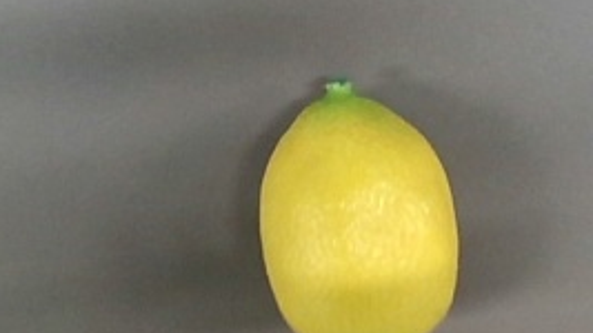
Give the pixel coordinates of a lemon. column 358, row 231
